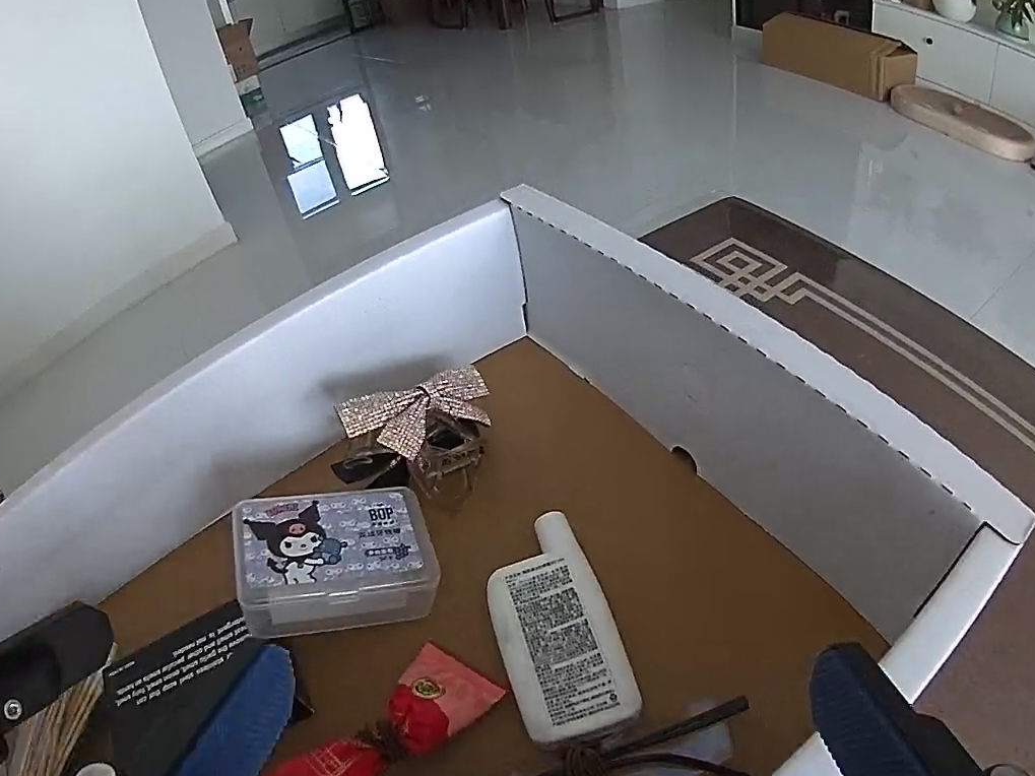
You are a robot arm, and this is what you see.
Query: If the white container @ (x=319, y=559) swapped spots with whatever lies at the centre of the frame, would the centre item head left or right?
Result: left
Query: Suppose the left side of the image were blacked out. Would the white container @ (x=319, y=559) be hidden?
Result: yes
